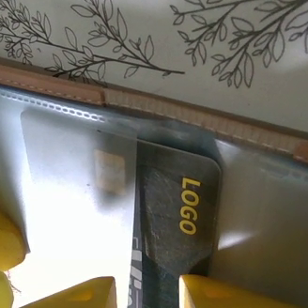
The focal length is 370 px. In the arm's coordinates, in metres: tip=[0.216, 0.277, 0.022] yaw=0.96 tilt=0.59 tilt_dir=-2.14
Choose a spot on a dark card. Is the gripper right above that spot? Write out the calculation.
Dark card: at (175, 210)
Going straight down, the gripper lands at: (165, 274)
Offset right in the image: about 0.003 m
Offset up in the image: about 0.023 m
Image right, in the arm's axes = (cos(yaw), sin(yaw)) = (cos(0.96), sin(0.96)) = (0.574, 0.819)
Image up, in the arm's axes = (-sin(yaw), cos(yaw)) = (-0.819, 0.574)
Move = offset right * image right + offset up * image up = 0.003 * (0.574, 0.819) + 0.023 * (-0.819, 0.574) = (-0.017, 0.016) m
Goal = tip + move = (0.216, 0.277) + (-0.017, 0.016) = (0.199, 0.293) m
Length of the move = sqrt((-0.017)^2 + 0.016^2) = 0.023 m
Lined up (within 0.02 m)? 0.023 >= 0.02, so no
